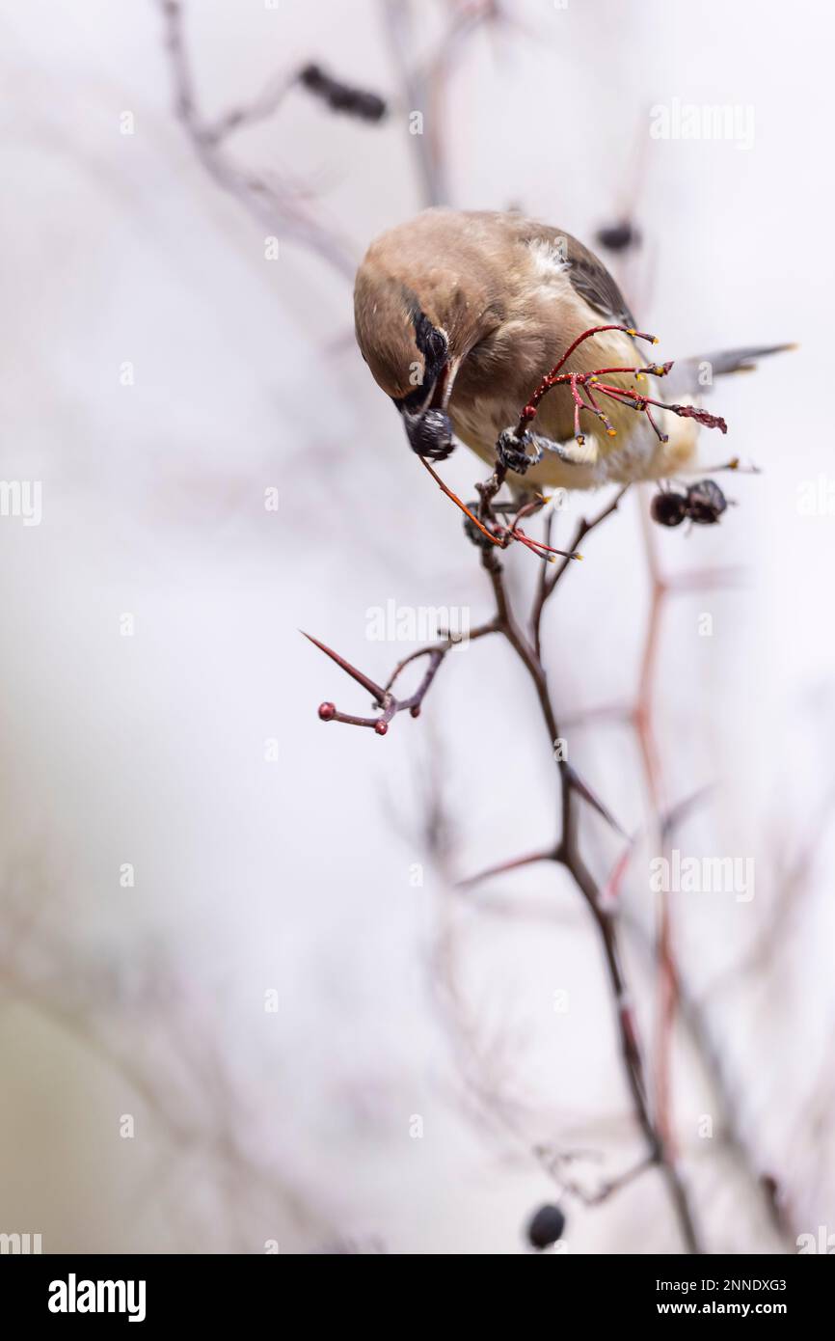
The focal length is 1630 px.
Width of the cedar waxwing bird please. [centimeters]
Approx. 7 cm.
